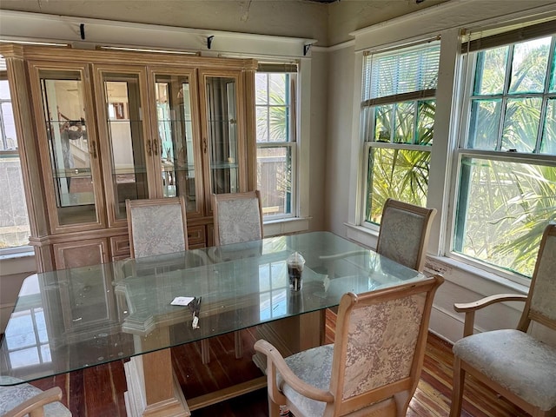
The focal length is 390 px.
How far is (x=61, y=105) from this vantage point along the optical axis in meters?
2.55

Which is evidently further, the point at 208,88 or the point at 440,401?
the point at 208,88

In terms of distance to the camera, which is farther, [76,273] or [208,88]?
[208,88]

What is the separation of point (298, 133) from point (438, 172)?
1421 mm

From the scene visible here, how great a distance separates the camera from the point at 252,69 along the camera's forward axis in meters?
2.98

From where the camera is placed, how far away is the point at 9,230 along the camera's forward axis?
9.52 ft

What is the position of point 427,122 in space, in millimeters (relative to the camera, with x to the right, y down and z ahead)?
(1079, -616, 2795)

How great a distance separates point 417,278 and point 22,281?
2787 mm

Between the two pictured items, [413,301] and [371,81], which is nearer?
[413,301]

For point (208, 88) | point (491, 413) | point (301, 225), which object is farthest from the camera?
point (301, 225)

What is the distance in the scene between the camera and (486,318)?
7.99ft

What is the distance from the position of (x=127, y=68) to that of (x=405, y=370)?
2.43 metres

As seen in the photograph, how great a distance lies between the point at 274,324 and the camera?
2.46 metres

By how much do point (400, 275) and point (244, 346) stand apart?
1.18 m

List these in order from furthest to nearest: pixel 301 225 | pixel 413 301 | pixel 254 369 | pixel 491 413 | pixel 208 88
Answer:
pixel 301 225
pixel 208 88
pixel 254 369
pixel 491 413
pixel 413 301

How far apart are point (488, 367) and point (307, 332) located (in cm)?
91

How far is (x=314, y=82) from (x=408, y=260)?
200 centimetres

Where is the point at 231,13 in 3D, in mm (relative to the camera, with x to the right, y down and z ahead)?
(-378, -1588, 3160)

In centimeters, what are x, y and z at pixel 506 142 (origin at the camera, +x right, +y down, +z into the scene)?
(136, -39, 232)

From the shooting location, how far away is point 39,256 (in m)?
2.55

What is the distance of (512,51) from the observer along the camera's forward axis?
2.23m

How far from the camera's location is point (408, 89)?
114 inches

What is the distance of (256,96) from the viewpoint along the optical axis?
11.4 feet
